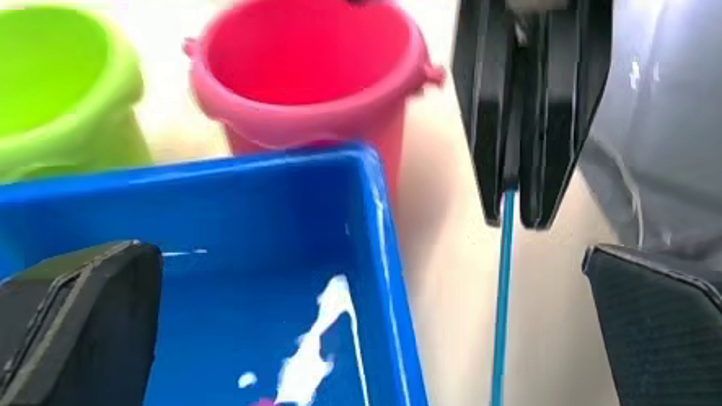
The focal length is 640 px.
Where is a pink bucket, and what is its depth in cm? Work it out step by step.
Position in the image: (313, 70)
Endpoints: (187, 39), (406, 104)
Apparent size = sqrt((406 - 187)**2 + (104 - 39)**2) = 228 px
Physical size ~ 11.0 cm
Distance from the camera = focal length * physical size / apparent size = 640 * 11.0 / 228 = 30.9 cm
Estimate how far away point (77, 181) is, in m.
0.28
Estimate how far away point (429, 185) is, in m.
0.38
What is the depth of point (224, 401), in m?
0.29
